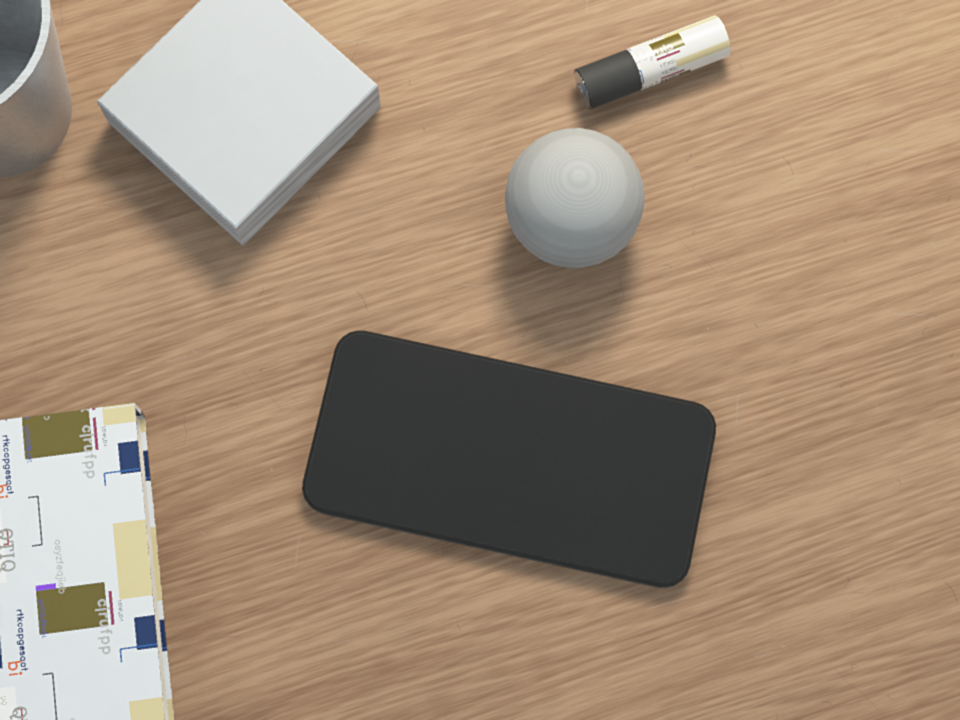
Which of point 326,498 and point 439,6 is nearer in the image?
point 326,498

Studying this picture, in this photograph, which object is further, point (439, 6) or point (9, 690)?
point (439, 6)

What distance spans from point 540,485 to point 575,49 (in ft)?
0.629

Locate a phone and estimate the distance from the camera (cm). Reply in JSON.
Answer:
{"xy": [510, 459], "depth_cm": 73.7}

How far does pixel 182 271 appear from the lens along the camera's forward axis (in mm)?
761

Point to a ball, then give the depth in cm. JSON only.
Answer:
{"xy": [574, 198], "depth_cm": 71.2}

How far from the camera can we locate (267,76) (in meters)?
0.751

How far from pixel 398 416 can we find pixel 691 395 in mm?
122

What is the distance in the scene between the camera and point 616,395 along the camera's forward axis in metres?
0.744

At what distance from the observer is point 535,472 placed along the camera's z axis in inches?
28.99

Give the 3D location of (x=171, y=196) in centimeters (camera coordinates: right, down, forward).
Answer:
(-13.0, -6.9, 76.8)

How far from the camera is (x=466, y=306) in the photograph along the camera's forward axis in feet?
2.491

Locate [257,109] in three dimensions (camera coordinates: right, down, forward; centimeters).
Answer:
(-9.2, -10.3, 74.8)

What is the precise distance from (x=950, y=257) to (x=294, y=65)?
0.939ft

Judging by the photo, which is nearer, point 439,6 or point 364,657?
point 364,657

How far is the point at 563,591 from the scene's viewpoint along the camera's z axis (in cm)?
73.5

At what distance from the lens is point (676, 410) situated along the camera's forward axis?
0.742 meters

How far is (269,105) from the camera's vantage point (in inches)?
29.46

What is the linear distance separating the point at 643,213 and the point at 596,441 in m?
0.102
